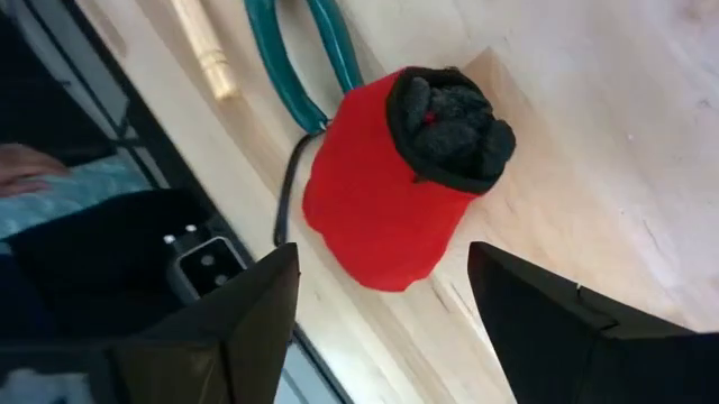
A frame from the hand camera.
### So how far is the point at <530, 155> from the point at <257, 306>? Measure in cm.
about 13.1 cm

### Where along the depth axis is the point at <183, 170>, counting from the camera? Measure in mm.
about 303 mm

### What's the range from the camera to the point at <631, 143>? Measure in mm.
about 134 mm

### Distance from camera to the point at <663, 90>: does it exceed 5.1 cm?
yes

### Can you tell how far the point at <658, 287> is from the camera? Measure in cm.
about 14.6 cm

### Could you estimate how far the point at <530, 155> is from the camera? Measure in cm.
about 15.5 cm

